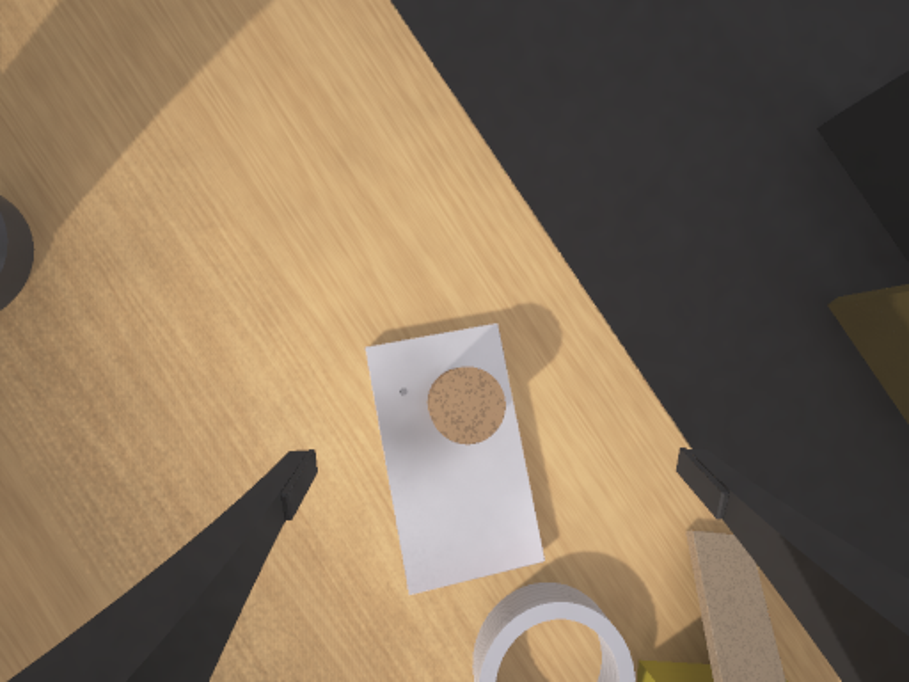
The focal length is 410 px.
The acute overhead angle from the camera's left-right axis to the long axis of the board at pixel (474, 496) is 79 deg.
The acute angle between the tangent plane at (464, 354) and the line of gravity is 90 deg.
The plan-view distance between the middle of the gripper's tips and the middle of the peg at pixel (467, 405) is 0.010 m.
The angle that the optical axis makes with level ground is 83 deg.
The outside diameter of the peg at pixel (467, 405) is 0.044 m.
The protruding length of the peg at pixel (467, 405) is 0.031 m.
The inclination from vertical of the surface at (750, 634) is 66 deg.
